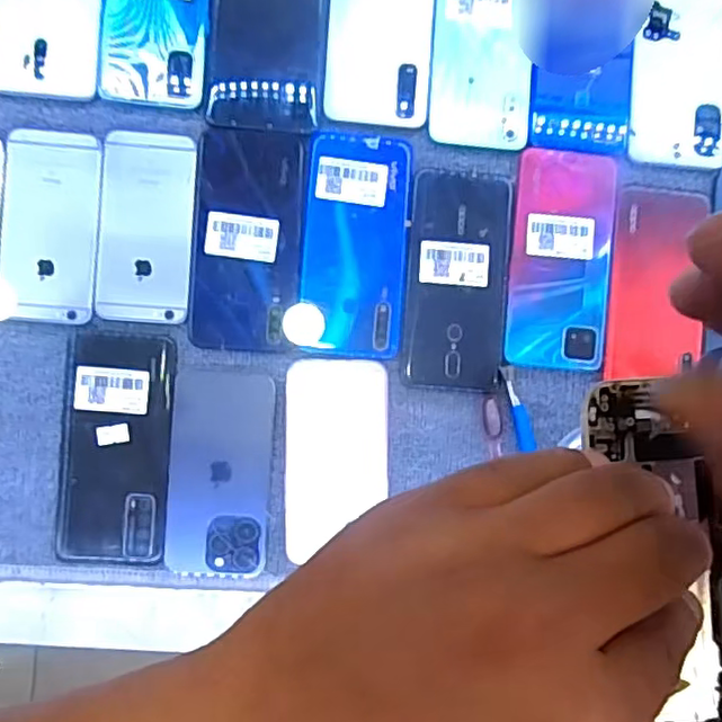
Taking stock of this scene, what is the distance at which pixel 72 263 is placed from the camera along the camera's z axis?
0.50 metres

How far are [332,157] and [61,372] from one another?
24.9 cm

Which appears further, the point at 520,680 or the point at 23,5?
the point at 23,5

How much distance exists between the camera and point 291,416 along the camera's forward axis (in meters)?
0.48

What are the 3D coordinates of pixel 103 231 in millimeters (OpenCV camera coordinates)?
(-183, -87, 503)

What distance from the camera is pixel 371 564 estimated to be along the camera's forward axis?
0.16 m

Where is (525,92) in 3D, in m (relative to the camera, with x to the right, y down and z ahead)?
(0.121, -0.190, 0.532)

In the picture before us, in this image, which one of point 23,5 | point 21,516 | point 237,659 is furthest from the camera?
point 23,5

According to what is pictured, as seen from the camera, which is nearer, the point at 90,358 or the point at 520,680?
the point at 520,680

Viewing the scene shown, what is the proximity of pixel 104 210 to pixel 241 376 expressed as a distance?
152 millimetres

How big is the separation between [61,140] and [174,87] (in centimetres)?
8.8

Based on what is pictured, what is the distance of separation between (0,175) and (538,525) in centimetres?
47.8

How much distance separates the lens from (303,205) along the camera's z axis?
20.16 inches

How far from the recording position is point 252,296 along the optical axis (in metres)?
0.50

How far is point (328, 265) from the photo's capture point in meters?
0.51

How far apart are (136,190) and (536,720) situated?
465 mm

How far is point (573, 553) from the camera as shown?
6.29 inches

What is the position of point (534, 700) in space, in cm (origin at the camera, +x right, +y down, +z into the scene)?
(3.8, 7.4, 13.4)

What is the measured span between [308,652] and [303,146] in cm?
42.6

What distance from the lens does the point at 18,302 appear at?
1.606 feet

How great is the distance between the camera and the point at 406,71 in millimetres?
530

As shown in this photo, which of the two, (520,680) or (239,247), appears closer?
(520,680)

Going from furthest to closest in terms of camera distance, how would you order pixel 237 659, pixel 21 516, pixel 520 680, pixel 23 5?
pixel 23 5 → pixel 21 516 → pixel 237 659 → pixel 520 680
